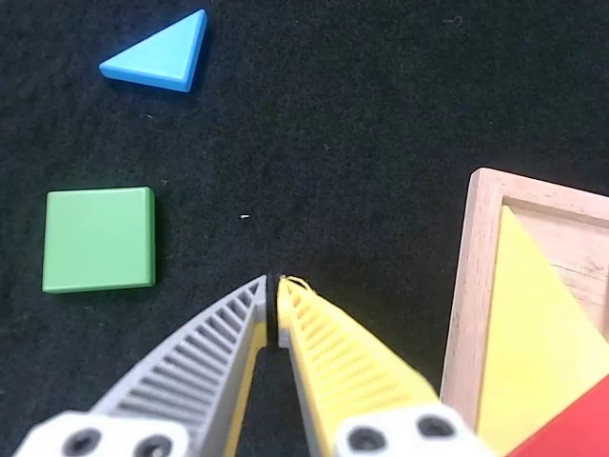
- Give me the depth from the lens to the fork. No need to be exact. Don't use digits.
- Can't see any fork.
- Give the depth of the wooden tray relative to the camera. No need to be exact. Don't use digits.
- Sixteen centimetres.
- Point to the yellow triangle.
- 533,325
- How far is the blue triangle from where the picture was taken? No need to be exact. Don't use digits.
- Seventeen centimetres.
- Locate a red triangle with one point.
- 571,433
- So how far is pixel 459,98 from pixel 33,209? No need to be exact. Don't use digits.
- Seventeen centimetres.
